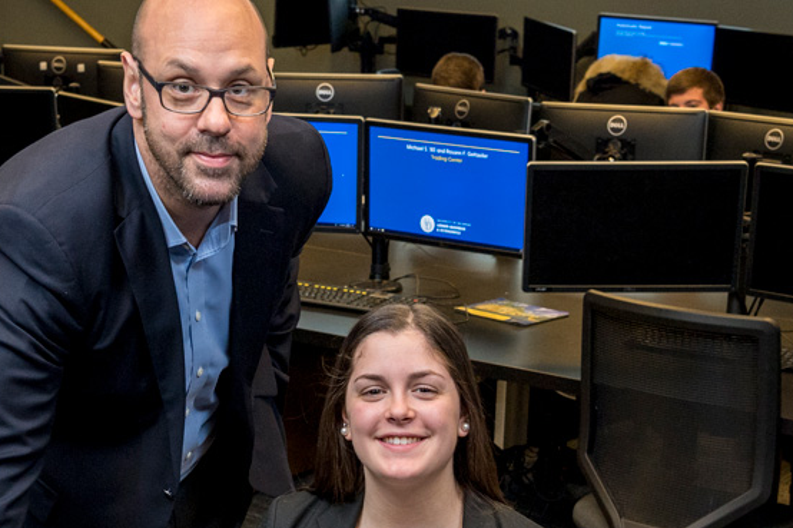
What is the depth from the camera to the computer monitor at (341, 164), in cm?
399.0
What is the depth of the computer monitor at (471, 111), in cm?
466.4
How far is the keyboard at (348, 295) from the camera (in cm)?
373.4
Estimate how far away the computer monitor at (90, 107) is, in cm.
457.8
